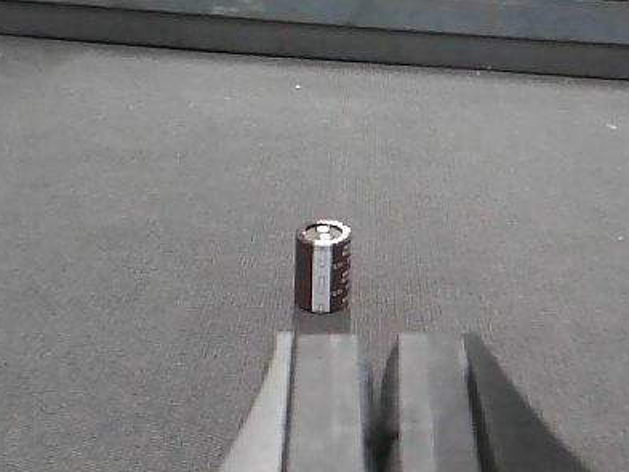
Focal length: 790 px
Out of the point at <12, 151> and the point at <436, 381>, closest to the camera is the point at <436, 381>.
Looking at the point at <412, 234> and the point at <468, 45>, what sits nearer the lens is the point at <412, 234>.
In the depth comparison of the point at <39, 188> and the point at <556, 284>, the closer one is the point at <556, 284>.
